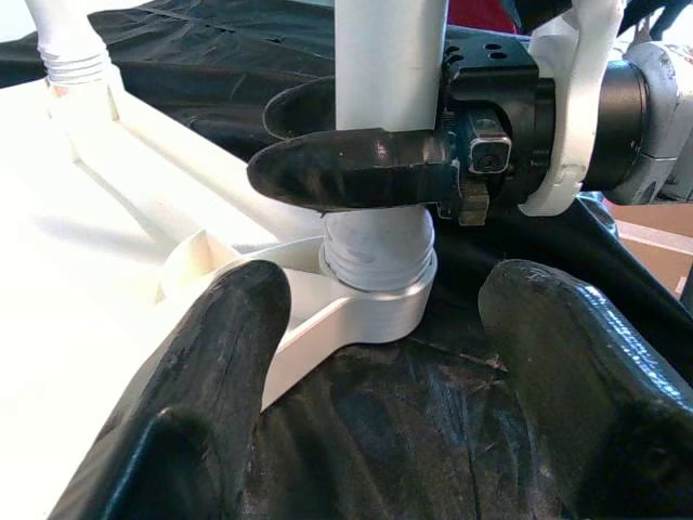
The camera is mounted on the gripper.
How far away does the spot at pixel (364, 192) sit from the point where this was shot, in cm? 13.6 centimeters.
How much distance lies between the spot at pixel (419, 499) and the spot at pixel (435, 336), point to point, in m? 0.075 meters.
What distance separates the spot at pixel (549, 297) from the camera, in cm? 7.7 centimeters.
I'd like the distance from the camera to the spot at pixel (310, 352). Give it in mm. 185 millimeters.
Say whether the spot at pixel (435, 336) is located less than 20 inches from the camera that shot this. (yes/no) Yes.
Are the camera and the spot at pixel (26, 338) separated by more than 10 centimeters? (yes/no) Yes.
